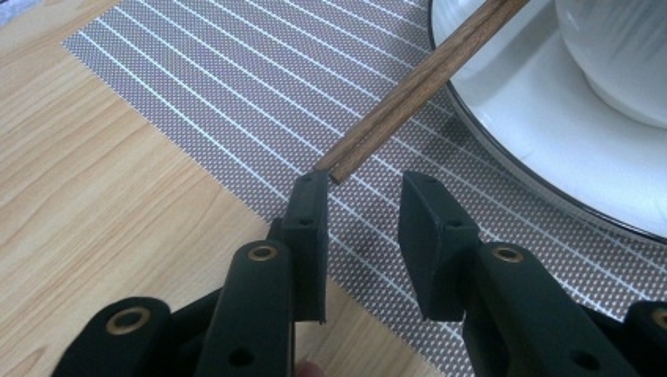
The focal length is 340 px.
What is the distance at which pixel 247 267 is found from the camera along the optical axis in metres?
0.067

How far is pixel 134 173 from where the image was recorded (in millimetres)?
154

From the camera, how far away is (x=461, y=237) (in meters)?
0.074

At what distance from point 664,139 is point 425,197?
11.2 centimetres

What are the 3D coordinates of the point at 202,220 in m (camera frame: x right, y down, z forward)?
(-0.054, 0.014, 0.141)

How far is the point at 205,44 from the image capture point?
184 mm

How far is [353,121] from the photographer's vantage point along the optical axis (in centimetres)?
15.4

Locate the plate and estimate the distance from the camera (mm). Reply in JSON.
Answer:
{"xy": [543, 148], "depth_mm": 131}

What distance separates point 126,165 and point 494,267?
15.7 centimetres

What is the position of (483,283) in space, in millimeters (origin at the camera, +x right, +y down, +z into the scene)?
(30, 19, 66)

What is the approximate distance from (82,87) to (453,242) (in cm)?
20.3

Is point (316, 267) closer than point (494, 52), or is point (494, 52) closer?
point (316, 267)

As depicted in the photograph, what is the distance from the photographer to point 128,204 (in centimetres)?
14.7

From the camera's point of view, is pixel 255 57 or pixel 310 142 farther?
pixel 255 57

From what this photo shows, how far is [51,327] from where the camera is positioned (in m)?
0.128

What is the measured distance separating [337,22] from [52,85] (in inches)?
6.22

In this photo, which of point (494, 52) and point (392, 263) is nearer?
point (392, 263)

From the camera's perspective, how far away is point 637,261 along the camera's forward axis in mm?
119
